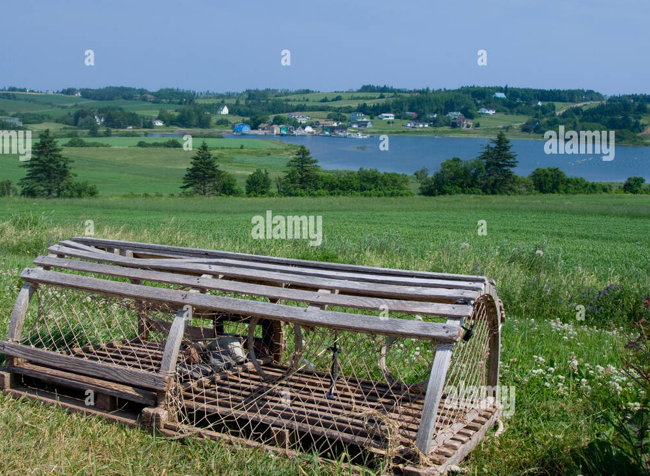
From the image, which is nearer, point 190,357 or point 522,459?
point 522,459

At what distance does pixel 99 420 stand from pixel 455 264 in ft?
29.8

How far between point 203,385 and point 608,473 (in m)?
2.89

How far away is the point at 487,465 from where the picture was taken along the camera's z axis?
13.9 ft

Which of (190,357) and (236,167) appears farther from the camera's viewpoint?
(236,167)

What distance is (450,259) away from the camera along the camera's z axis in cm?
1283

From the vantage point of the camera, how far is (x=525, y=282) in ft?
35.3

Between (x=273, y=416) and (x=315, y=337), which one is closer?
(x=273, y=416)

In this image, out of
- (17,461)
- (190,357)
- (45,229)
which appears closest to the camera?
(17,461)

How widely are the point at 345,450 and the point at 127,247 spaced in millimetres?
3216

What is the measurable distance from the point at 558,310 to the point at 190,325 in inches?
255

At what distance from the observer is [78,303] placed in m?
7.75

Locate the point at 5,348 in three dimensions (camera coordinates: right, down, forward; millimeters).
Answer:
(-2711, 941, 5062)

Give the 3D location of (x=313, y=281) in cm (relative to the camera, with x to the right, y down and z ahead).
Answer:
(-9, 33, 473)

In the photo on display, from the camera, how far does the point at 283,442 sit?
166 inches

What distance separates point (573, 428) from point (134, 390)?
336 cm

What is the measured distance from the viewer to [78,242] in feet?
21.1

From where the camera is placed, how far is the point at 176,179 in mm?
67489

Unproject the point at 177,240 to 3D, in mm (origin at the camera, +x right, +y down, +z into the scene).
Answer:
(-3664, 56, 15175)

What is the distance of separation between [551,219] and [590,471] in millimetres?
29509

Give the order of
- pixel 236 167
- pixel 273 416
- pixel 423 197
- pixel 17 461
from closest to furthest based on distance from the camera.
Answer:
1. pixel 17 461
2. pixel 273 416
3. pixel 423 197
4. pixel 236 167

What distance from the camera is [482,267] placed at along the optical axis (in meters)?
11.7

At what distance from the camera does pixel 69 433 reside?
168 inches
